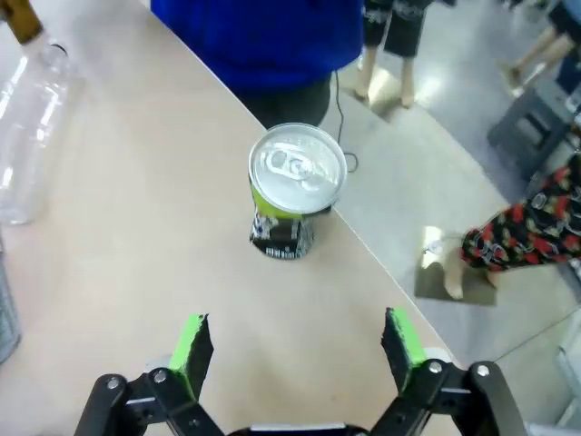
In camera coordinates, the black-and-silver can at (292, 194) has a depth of 6.3 inches.
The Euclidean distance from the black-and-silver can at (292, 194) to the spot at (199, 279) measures 5.1 inches.
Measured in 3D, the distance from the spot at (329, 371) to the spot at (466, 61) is 82.7 inches.
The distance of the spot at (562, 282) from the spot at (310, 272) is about 61.5 inches.
